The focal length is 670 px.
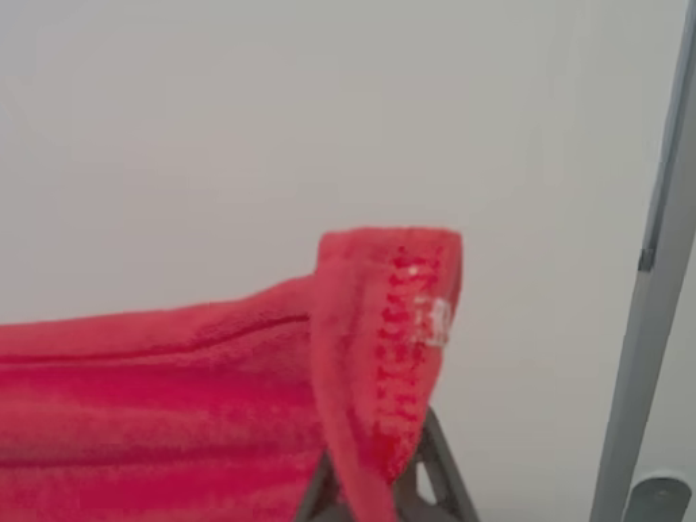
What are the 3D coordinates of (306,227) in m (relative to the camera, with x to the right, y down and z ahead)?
(-0.023, -0.017, 0.364)

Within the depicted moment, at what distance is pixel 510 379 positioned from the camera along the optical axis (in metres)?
0.414

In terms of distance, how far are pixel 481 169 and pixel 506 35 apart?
0.071m

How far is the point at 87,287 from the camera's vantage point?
38.9cm

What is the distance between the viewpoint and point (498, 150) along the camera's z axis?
374 mm

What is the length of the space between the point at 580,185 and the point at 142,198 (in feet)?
0.805

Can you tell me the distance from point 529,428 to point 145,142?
300 millimetres

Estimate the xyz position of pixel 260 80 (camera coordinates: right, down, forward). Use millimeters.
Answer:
(-48, -99, 376)

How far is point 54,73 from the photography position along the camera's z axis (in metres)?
0.388

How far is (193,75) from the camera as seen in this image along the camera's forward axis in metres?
0.380

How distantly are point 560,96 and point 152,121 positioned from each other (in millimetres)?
228

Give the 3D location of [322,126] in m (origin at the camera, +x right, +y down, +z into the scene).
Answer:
(-0.014, -0.073, 0.373)

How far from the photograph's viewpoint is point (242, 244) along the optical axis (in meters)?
0.363

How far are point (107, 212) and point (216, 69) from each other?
9.9 centimetres

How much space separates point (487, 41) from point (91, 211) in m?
0.233

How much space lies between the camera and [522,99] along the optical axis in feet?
1.205

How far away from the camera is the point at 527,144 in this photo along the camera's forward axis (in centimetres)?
37.4

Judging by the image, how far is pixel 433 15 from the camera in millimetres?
359
